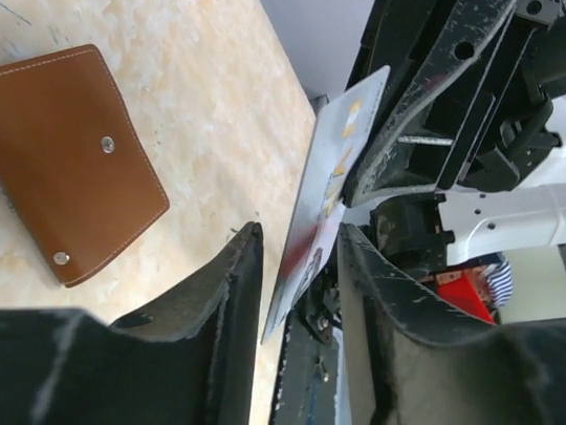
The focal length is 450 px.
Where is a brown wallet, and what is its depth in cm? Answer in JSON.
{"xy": [40, 105], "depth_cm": 21.3}
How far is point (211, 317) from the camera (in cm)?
7.8
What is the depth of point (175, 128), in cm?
34.5
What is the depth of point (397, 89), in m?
0.177
